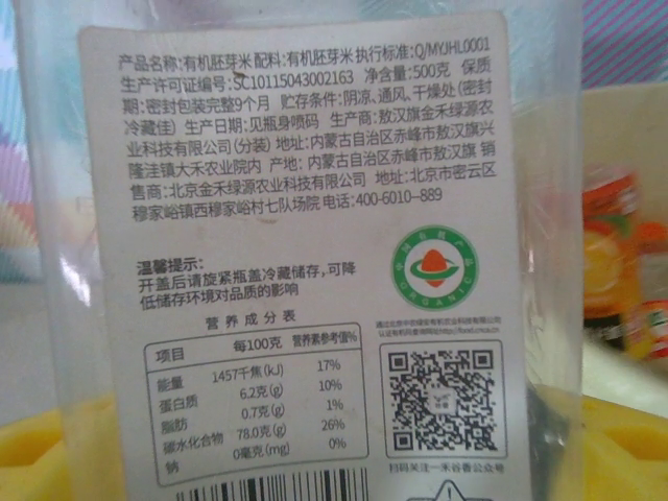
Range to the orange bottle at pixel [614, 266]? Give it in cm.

25.0 cm

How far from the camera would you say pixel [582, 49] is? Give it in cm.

34.3 cm

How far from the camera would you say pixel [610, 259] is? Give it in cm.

24.9 cm

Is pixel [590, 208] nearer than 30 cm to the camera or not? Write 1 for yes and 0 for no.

1

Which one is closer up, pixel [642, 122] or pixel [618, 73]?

Pixel [642, 122]

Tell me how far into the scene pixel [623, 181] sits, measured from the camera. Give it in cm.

23.7 cm

